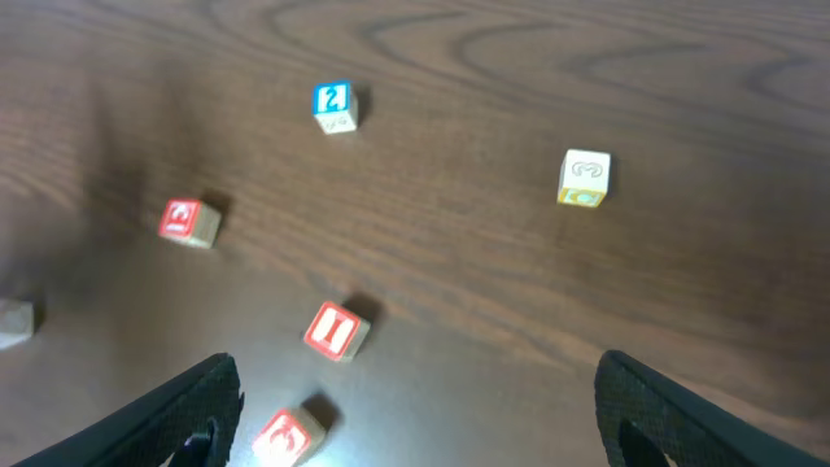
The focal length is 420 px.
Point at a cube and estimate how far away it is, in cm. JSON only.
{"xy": [586, 164], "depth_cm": 29.7}
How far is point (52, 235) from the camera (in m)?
0.39
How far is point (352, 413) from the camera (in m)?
0.30
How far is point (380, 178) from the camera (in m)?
0.35
